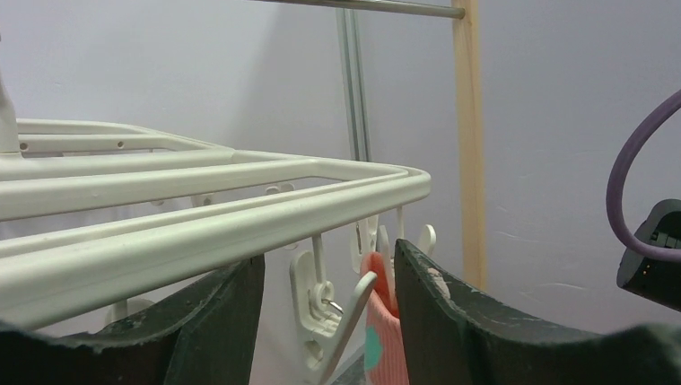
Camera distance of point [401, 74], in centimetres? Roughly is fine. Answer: ~71 centimetres
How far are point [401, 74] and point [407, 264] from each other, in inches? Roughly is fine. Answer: ~25 inches
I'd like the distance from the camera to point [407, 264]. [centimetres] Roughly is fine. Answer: ~12 centimetres
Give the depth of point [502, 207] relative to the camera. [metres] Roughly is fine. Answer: ~0.65 metres
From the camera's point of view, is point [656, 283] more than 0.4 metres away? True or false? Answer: False
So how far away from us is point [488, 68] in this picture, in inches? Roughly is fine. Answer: ~25 inches
